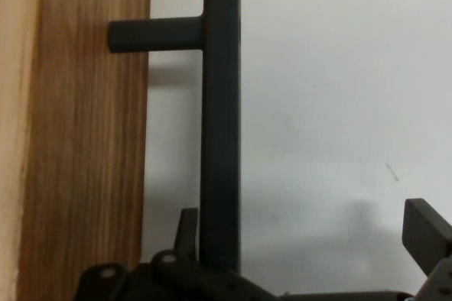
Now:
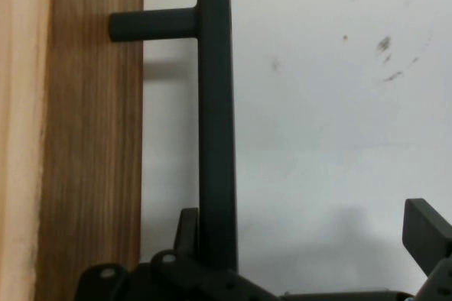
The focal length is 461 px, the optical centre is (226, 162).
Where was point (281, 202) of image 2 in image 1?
out of view
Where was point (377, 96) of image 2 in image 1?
out of view
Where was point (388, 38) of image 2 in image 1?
out of view
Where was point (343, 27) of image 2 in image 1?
out of view
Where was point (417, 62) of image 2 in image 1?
out of view
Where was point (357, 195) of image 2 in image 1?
out of view
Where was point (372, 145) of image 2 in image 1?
out of view
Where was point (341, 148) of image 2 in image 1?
out of view
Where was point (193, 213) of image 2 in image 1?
on the gripper
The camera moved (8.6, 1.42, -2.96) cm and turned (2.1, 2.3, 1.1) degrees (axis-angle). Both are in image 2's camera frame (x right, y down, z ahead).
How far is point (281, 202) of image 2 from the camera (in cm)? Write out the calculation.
In image 1: out of view, so can't triangulate
Depth ≈ 23.5 cm
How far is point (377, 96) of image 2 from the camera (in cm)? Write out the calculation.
In image 1: out of view, so can't triangulate
Depth ≈ 24.8 cm
